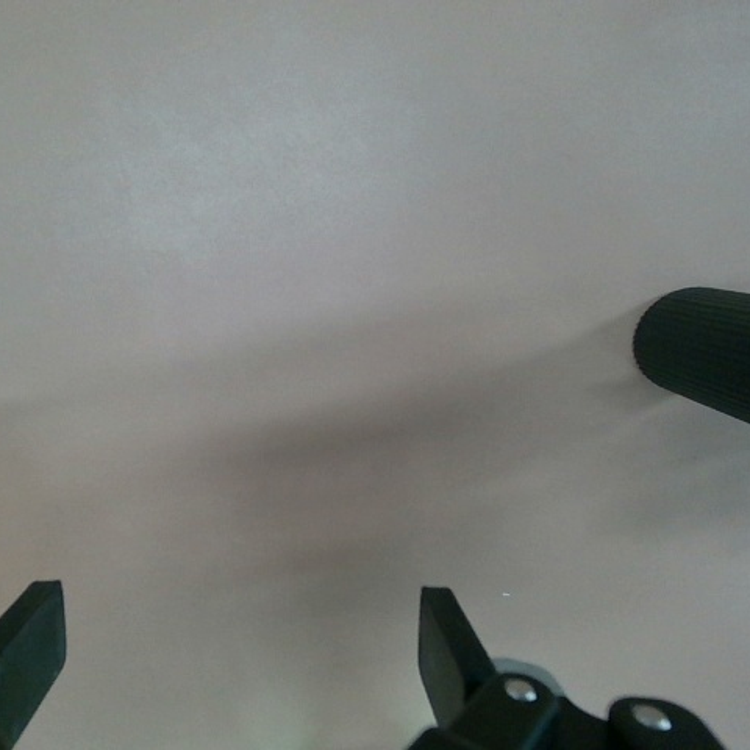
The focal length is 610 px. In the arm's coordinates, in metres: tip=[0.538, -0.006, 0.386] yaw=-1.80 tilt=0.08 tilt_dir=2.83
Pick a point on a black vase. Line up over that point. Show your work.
Black vase: pixel (708, 344)
Going straight down, the gripper lands at: (273, 360)
Gap right in the image ≈ 0.323 m
Gap up in the image ≈ 0.026 m
Image right, in the arm's axes = (cos(yaw), sin(yaw)) = (cos(-1.80), sin(-1.80)) = (-0.227, -0.974)
Image up, in the arm's axes = (-sin(yaw), cos(yaw)) = (0.974, -0.227)
Move = gap right · image right + gap up · image up = 0.323 · (-0.227, -0.974) + 0.026 · (0.974, -0.227) = (-0.048, -0.321) m
New position = tip + move = (0.538, -0.006) + (-0.048, -0.321) = (0.490, -0.327) m
Distance to move = √((-0.048)² + (-0.321)²) = 0.325 m
Lined up before the move (within 0.02 m)? 0.325 ≥ 0.02, so no
